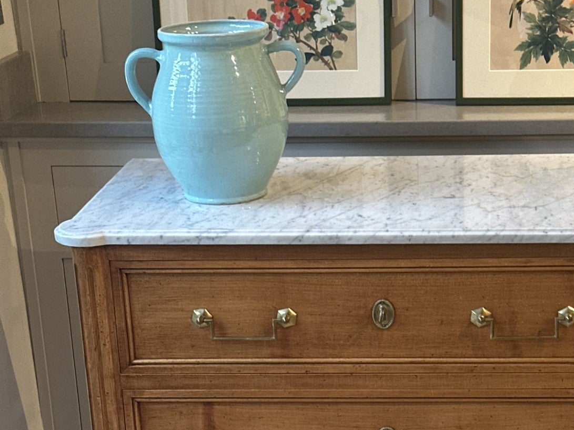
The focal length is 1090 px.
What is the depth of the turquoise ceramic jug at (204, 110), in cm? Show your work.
Edge pixels: (215, 19), (215, 204)
True size ≈ 29.1 cm
Size in the image = 204 − 19 = 185 px
Depth = focal length × true size ÷ size in the image = 1090 × 29.1 ÷ 185 = 171.5 cm
